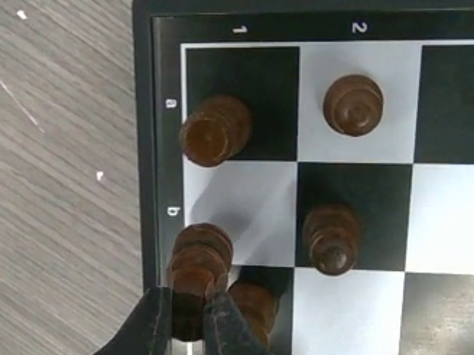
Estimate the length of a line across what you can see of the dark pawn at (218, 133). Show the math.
Real size ≈ 1.4 cm
Opposite edges: (195, 111), (237, 152)
Size in pixels = √((237 - 195)² + (152 - 111)²) = 59 px
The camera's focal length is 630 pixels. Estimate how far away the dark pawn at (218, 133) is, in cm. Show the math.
Distance from the camera = focal length × real size / size in pixels = 630 × 1.4 / 59 = 14.9 cm
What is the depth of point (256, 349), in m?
0.100
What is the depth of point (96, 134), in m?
0.202
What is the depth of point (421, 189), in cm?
17.3
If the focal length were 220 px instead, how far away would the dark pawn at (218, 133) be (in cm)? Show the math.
Distance from the camera = focal length × real size / size in pixels = 220 × 1.4 / 59 = 5.2 cm
